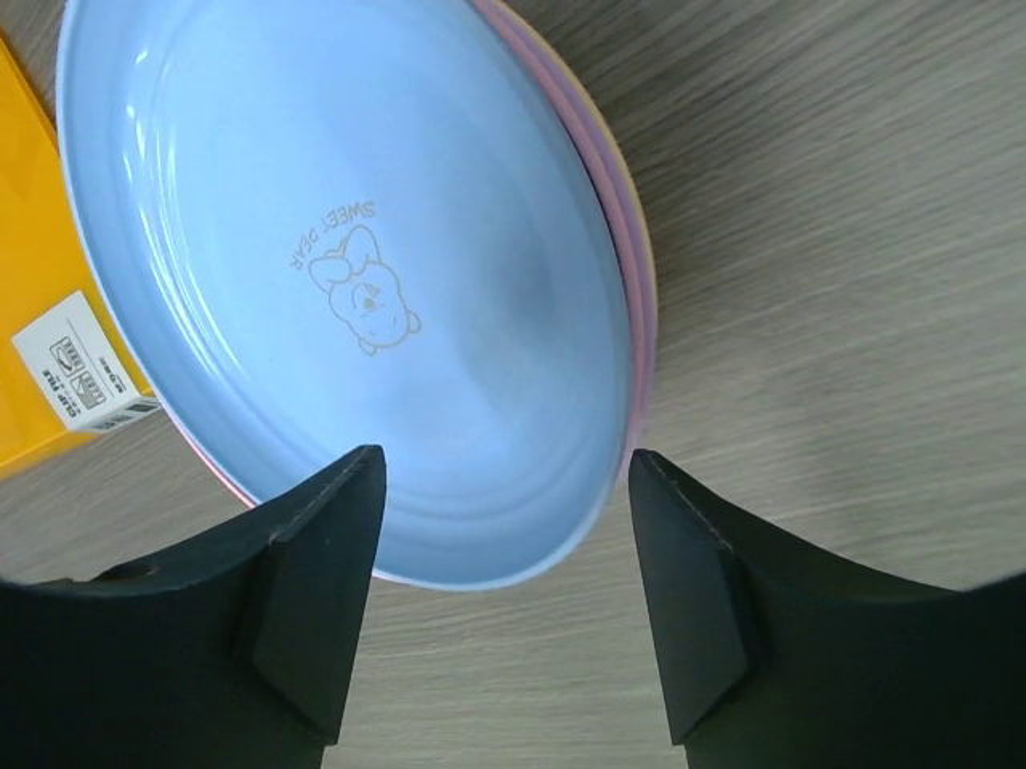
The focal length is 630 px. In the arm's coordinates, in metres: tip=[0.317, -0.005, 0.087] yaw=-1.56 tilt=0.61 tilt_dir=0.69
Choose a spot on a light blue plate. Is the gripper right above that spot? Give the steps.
Light blue plate: at (353, 273)
Where the gripper would land: (552, 405)
Gap right in the picture ≈ -0.068 m
Gap up in the picture ≈ 0.030 m
Picture right, in the arm's axes = (cos(yaw), sin(yaw)) = (cos(-1.56), sin(-1.56)) = (0.011, -1.000)
Picture up, in the arm's axes = (-sin(yaw), cos(yaw)) = (1.000, 0.011)
Move = gap right × picture right + gap up × picture up = -0.068 × (0.011, -1.000) + 0.030 × (1.000, 0.011) = (0.029, 0.068) m
New position = tip + move = (0.317, -0.005) + (0.029, 0.068) = (0.346, 0.063) m
Distance to move = √(0.029² + 0.068²) = 0.074 m
Lined up (within 0.02 m)? 0.074 ≥ 0.02, so no
